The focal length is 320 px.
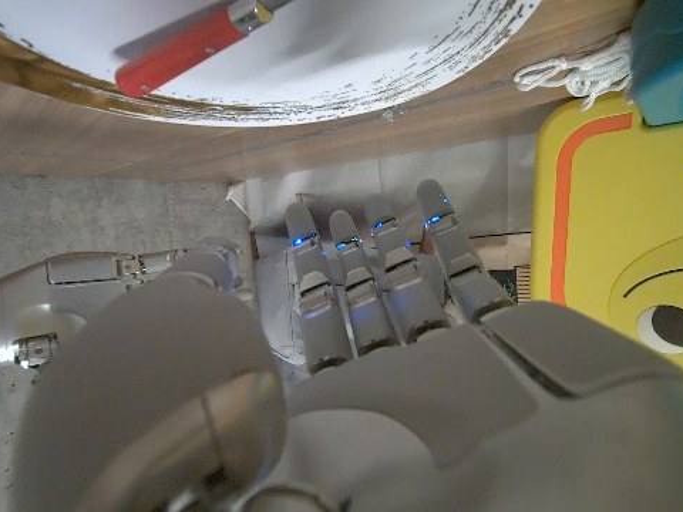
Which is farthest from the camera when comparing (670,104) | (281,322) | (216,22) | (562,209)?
(281,322)

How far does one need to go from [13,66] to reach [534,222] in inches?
17.39

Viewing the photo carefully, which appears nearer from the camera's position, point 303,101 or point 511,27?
point 511,27

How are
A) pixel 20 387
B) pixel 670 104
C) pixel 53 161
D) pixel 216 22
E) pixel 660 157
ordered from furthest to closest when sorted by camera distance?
pixel 20 387
pixel 53 161
pixel 660 157
pixel 670 104
pixel 216 22

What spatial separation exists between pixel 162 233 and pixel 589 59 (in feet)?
2.678

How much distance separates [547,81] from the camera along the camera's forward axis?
26.2cm

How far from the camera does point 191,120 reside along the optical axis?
0.858 feet

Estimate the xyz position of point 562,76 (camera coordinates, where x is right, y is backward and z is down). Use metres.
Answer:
(0.173, -0.257, -0.129)

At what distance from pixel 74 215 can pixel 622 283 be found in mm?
887

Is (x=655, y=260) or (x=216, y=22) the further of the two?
(x=655, y=260)

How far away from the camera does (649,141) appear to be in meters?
0.294

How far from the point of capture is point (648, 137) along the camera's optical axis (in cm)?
29.4

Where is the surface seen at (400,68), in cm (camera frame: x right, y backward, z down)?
(3.9, -21.8, -11.5)

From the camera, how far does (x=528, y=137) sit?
49.9 centimetres

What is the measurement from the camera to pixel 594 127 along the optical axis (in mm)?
317

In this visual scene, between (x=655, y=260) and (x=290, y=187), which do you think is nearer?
(x=655, y=260)

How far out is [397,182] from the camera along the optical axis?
0.655 m

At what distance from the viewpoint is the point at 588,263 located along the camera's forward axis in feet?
1.086

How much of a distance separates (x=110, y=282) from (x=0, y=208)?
19.87 inches

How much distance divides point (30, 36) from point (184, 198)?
69.2 cm

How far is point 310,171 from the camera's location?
75.4 cm

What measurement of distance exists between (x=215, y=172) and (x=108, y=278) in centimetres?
44.1

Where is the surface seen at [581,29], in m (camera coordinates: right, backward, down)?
(0.144, -0.199, -0.125)
